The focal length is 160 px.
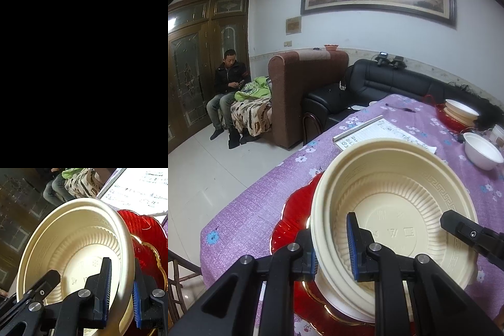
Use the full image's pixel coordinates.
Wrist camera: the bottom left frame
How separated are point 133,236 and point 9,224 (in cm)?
296.6

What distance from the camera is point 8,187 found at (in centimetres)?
255.3

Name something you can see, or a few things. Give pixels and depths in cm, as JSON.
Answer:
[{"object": "held bowl", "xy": [74, 252], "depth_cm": 19.5}, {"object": "open notebook", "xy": [158, 176], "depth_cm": 23.7}]

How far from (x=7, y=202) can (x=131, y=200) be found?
9.522 ft

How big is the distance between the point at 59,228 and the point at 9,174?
2.993 metres

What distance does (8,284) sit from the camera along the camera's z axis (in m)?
2.943

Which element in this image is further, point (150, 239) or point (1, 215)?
point (1, 215)

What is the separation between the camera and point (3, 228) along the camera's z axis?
269.0 cm

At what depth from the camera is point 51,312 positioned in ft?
0.265

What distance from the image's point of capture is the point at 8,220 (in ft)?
8.872

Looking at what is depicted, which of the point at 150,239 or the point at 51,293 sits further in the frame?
the point at 51,293

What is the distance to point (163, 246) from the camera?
13.8 cm

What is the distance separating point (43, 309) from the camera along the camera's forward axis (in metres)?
0.078

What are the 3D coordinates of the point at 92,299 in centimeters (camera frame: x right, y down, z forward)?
(0.4, 2.6, 8.5)

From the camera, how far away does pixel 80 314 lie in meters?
0.074

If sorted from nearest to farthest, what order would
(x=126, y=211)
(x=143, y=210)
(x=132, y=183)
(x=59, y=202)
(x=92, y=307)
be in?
(x=92, y=307) < (x=126, y=211) < (x=143, y=210) < (x=132, y=183) < (x=59, y=202)

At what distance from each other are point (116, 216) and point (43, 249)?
111 millimetres

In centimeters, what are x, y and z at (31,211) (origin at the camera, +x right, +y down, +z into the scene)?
(-102.5, -70.9, 287.9)
